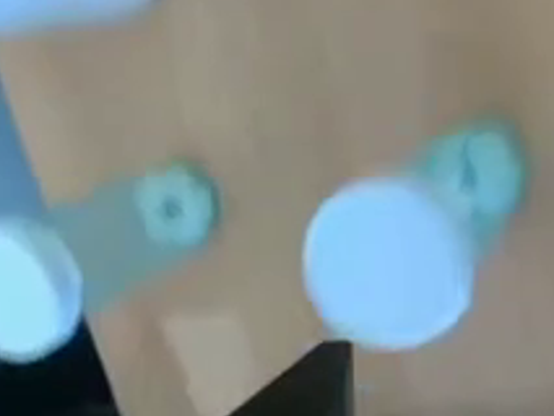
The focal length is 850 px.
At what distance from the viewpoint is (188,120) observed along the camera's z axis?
215 millimetres

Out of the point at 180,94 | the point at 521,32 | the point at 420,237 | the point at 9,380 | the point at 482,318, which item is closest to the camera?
the point at 420,237

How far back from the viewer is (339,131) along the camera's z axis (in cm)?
19.5

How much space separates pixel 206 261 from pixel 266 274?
0.058 ft

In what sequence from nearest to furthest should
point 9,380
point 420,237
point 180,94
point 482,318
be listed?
point 420,237 < point 482,318 < point 180,94 < point 9,380

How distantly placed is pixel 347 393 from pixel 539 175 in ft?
0.342

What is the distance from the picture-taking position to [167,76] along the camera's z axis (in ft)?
0.701

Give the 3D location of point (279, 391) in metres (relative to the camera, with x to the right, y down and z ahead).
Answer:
(0.001, 0.019, 0.086)

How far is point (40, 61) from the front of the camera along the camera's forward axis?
23.1 cm

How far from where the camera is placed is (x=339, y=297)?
0.125m

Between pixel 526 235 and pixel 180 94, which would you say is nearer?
pixel 526 235

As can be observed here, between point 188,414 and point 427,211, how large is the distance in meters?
0.151

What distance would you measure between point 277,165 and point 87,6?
55 mm

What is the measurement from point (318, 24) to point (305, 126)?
0.079ft

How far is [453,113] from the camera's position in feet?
0.590

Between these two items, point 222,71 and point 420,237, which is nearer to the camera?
point 420,237

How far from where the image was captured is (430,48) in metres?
0.178

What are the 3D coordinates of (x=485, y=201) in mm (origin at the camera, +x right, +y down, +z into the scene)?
(43, -1, 169)

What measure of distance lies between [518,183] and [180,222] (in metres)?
0.083

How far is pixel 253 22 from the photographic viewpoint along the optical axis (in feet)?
0.648

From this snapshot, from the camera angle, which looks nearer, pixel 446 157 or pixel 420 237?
pixel 420 237

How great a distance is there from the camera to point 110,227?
7.78 inches

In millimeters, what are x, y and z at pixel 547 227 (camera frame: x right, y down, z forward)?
(60, 4, 177)
